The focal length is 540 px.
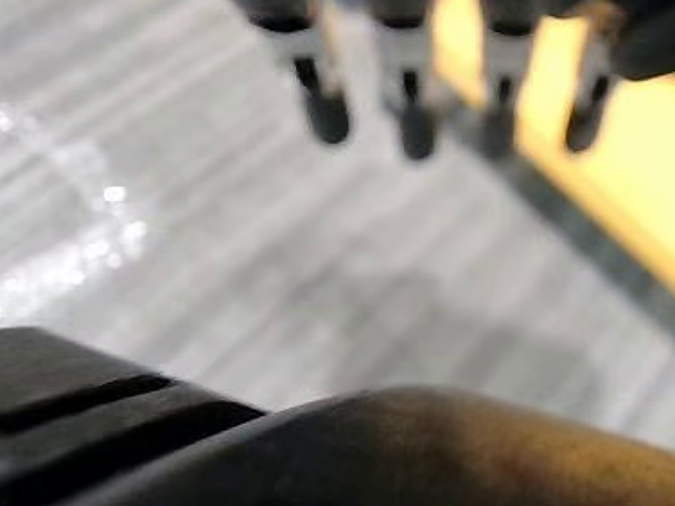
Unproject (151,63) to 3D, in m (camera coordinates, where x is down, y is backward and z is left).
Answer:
(-0.224, -0.697, 0.213)

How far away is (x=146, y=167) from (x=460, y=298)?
374mm

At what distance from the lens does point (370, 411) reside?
114 mm

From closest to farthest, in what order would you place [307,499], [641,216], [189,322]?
[307,499]
[641,216]
[189,322]

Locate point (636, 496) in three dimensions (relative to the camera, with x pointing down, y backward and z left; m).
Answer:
(0.040, -0.082, -0.049)

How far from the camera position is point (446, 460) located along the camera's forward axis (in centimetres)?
9.4

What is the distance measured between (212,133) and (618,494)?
2.075 feet

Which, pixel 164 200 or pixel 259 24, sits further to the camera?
pixel 164 200

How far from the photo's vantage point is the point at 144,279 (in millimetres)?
598

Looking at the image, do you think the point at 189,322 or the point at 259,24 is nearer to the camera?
the point at 259,24

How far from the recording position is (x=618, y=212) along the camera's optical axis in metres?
0.456

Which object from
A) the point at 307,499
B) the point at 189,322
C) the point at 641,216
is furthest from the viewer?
the point at 189,322

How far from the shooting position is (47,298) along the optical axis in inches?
23.28

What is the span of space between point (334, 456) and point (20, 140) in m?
0.671

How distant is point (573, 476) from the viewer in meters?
0.088

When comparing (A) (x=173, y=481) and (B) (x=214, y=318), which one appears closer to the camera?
(A) (x=173, y=481)

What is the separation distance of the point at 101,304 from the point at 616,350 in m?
0.543

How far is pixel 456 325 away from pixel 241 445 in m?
0.498

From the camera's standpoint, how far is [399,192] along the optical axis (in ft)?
2.072

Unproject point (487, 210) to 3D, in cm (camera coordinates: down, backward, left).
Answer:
(-5.0, -62.3, -17.7)

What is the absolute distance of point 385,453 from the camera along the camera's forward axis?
97 millimetres

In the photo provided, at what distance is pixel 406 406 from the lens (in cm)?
11.6

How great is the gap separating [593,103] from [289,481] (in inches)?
5.43
